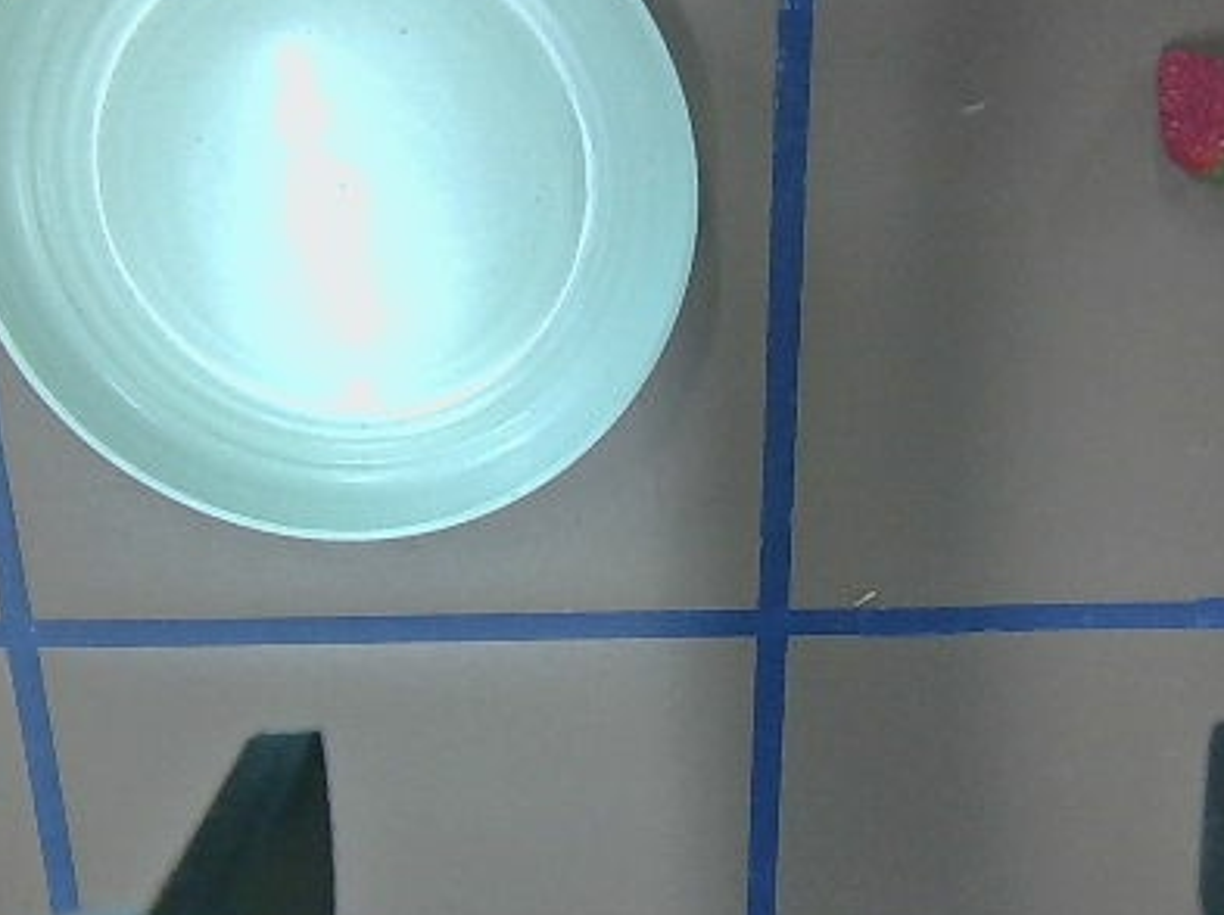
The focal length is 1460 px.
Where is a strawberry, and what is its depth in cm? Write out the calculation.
Location: (1219, 104)
Edges: (1222, 57), (1222, 182)
Apparent span = 182 − 57 = 125 px
True span ≈ 3.3 cm
Distance = focal length × true span / apparent span = 1460 × 3.3 / 125 = 38.5 cm
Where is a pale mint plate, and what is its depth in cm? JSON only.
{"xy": [328, 160], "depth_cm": 40.2}
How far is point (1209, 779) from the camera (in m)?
0.143
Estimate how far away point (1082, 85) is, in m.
0.408
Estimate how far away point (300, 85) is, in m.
0.395
